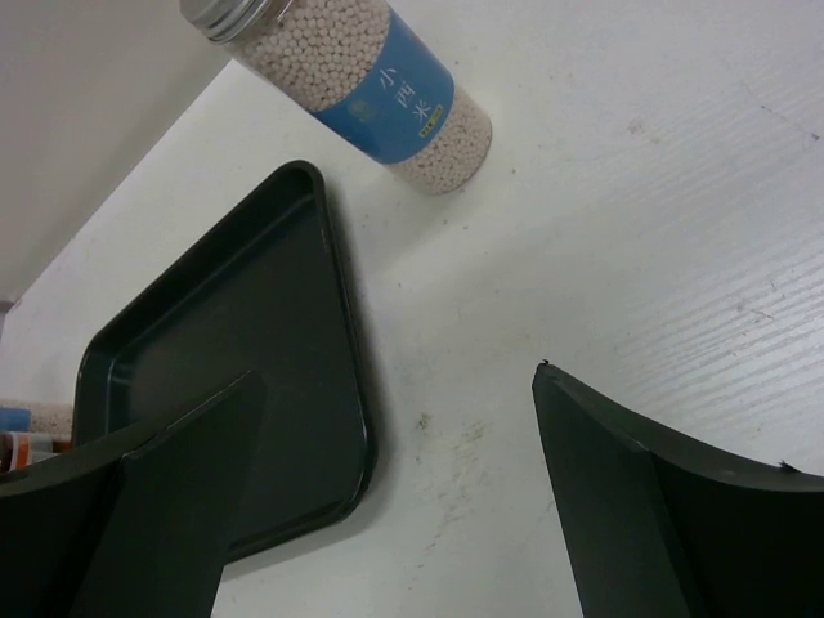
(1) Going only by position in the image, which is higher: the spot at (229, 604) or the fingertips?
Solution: the fingertips
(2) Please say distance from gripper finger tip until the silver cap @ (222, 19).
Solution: 14.1 cm
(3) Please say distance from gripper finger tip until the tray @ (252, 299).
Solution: 25.3 cm
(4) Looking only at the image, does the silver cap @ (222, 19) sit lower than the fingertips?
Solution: no
